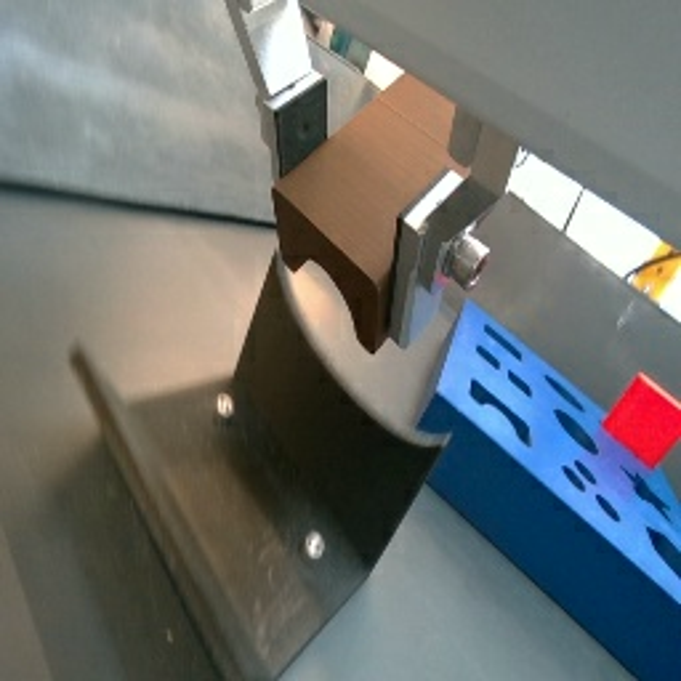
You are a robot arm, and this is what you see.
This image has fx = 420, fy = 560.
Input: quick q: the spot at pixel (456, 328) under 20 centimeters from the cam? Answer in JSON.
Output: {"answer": false}
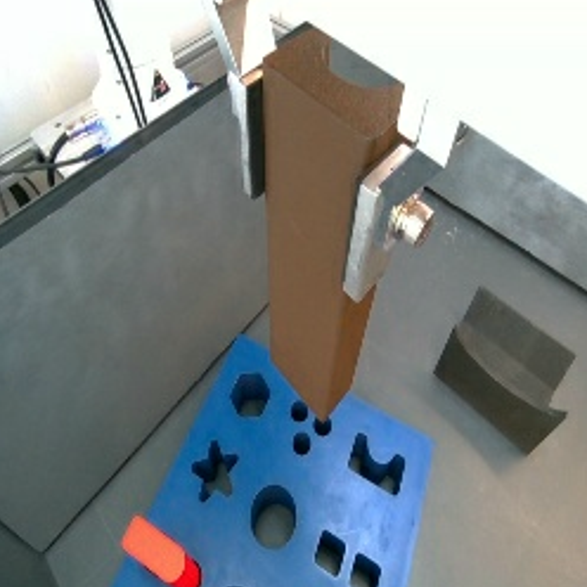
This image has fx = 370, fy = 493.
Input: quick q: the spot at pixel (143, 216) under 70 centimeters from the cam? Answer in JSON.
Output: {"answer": true}
